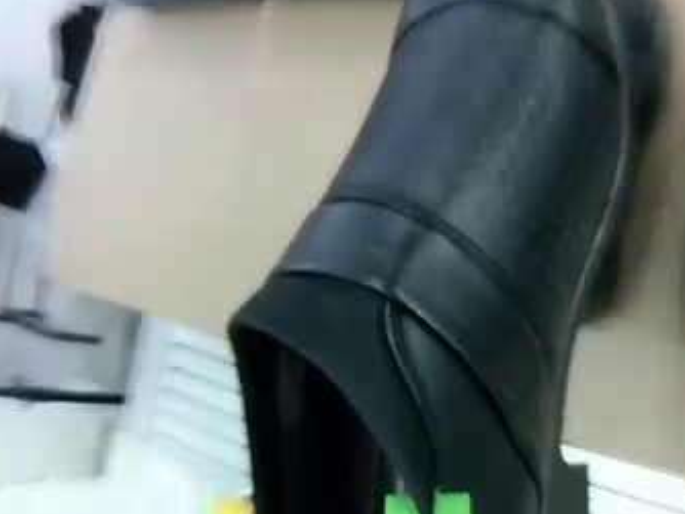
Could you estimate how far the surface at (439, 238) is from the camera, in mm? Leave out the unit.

153

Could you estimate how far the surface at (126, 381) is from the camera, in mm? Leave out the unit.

2132

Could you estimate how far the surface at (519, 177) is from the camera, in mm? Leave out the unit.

162

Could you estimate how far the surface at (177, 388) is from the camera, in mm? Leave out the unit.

935

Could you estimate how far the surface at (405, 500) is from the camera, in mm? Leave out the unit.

138

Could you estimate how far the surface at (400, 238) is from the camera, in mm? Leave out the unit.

153

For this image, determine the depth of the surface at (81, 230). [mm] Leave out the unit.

881

